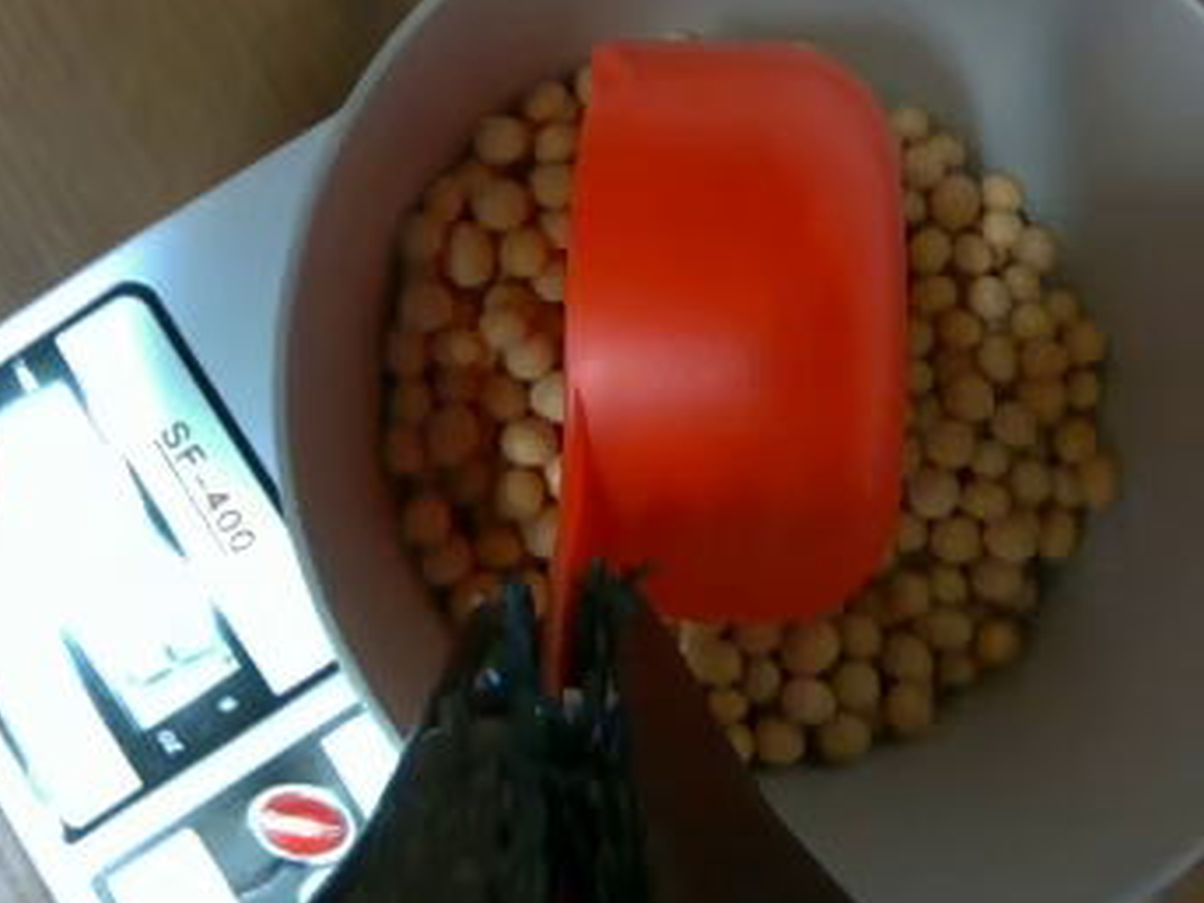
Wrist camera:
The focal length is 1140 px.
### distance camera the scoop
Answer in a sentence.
From the look of it, the scoop is 102 mm from the camera.

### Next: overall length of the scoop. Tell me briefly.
End to end, the scoop spans about 57 mm.

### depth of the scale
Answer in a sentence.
The scale has a depth from the camera of 174 mm.

